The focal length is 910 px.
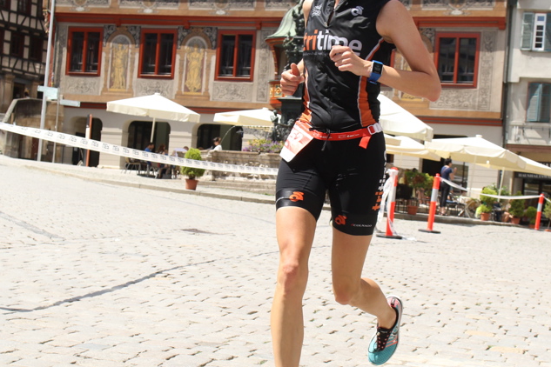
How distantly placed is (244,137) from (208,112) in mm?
1936

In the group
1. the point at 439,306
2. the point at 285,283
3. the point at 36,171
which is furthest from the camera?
the point at 36,171

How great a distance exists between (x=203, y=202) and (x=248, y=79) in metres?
20.9

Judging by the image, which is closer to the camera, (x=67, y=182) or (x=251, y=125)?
(x=67, y=182)

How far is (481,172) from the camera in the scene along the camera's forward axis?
3600 centimetres

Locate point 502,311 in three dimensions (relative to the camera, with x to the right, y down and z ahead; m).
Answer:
(1.91, 1.08, 7.63)

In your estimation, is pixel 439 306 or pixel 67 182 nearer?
pixel 439 306

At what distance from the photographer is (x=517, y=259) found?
533 inches

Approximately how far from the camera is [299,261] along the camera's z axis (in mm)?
3721

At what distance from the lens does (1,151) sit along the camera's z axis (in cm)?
3609

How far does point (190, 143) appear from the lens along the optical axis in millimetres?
40997

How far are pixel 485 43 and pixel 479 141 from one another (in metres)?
11.0

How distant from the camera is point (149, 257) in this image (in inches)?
365

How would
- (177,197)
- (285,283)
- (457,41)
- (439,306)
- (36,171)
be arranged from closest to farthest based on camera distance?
(285,283), (439,306), (177,197), (36,171), (457,41)

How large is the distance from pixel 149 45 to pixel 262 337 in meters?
37.2

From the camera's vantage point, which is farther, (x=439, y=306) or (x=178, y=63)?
(x=178, y=63)

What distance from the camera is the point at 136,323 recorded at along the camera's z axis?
19.1 ft

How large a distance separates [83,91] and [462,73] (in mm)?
17469

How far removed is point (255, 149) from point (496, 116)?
12.5 meters

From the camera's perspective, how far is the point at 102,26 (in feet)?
139

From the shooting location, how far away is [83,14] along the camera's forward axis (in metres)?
42.3

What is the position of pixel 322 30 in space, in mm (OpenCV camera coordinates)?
(206, -669, 3993)

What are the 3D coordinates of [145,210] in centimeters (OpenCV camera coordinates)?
(-219, 46, 1556)
